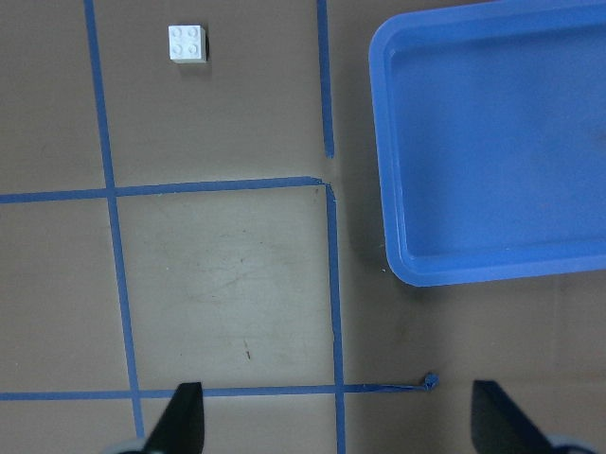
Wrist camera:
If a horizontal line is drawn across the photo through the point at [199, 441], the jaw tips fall above it.
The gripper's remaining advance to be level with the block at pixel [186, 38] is 308mm.
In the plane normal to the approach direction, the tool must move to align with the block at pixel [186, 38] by 134mm to the left and 220mm up.
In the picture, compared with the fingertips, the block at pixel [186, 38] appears higher.
